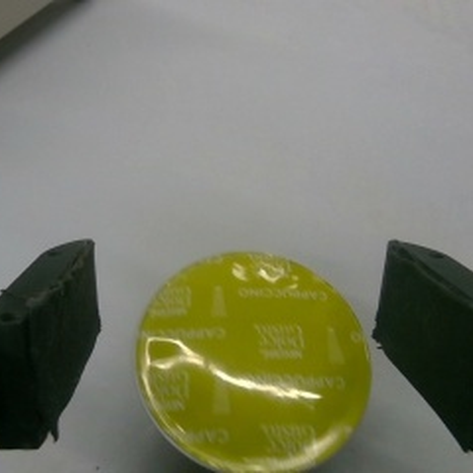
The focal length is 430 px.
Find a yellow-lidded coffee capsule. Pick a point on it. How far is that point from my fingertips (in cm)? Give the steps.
Where the fingertips would meet: at (232, 261), depth ≈ 11.2 cm
Yellow-lidded coffee capsule: at (253, 359), depth ≈ 9.5 cm
Ahead = object depth - fingertip depth = 9.5 - 11.2 = -1.7 cm
Right of the fingertips ≈ 0.3 cm
Down from the fingertips ≈ 2.1 cm
Straight-line distance = √(ahead² + right² + down²) = √((-1.7)² + 0.3² + 2.1²) = 2.7 cm
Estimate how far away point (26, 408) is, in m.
0.067
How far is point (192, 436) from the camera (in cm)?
8.6
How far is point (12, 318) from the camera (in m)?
0.066
